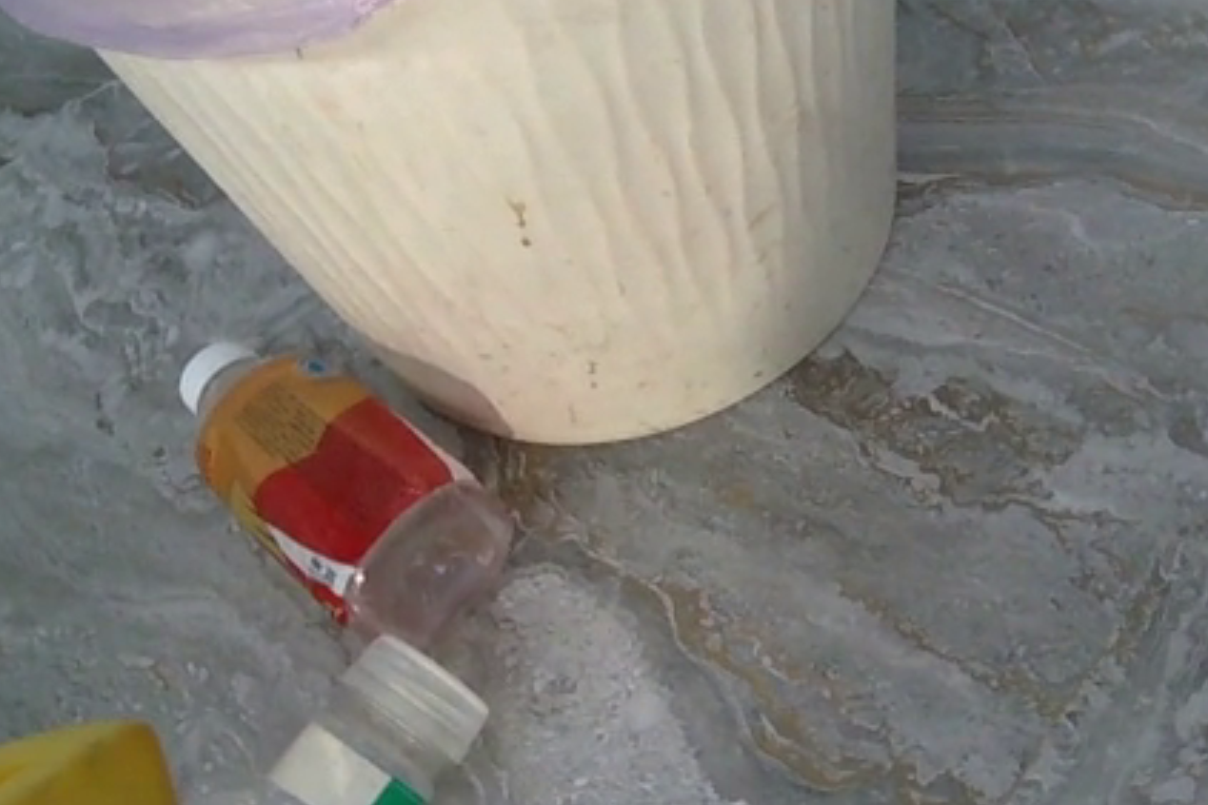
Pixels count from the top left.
| object width the orange-red-labelled bottle | 5.3 centimeters |
